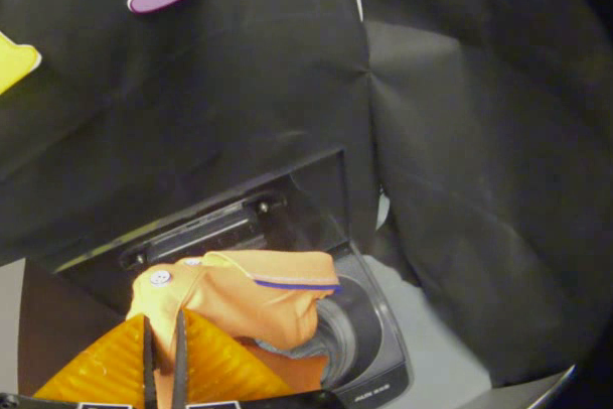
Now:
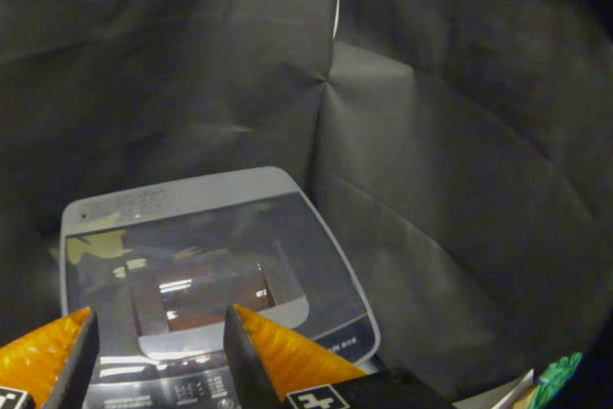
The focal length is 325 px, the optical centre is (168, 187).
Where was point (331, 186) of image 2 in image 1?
[399, 180]
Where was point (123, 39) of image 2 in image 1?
[139, 92]
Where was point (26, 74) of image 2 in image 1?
[66, 150]
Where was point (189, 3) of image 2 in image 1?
[191, 27]
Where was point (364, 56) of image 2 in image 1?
[402, 35]
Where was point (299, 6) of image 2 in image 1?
out of view
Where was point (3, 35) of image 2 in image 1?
[25, 126]
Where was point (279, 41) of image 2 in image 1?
[300, 39]
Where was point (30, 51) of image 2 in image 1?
[58, 131]
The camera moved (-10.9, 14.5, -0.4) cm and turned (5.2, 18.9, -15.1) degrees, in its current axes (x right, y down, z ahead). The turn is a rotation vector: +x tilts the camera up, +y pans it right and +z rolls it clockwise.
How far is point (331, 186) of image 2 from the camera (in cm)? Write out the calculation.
In image 1: (399, 180)
Lens distortion: too large to triangulate
Depth ~ 74.0 cm
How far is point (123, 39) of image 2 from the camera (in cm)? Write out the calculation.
In image 1: (139, 92)
Lens distortion: too large to triangulate
Depth ~ 57.4 cm
